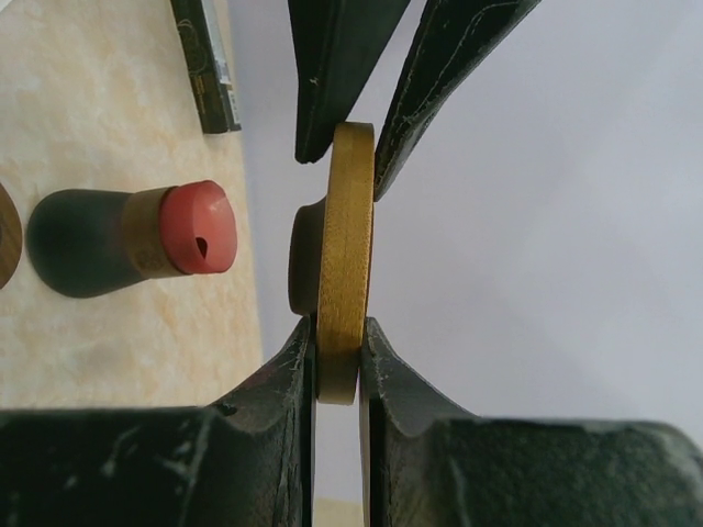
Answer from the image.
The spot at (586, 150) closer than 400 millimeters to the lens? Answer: No.
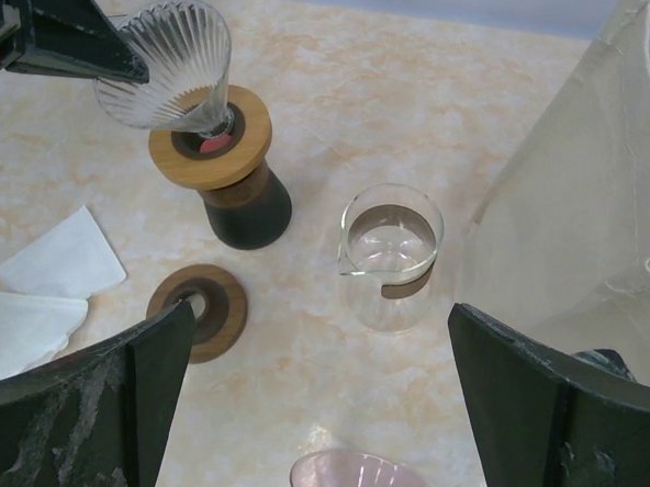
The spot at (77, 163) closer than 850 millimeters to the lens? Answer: Yes.
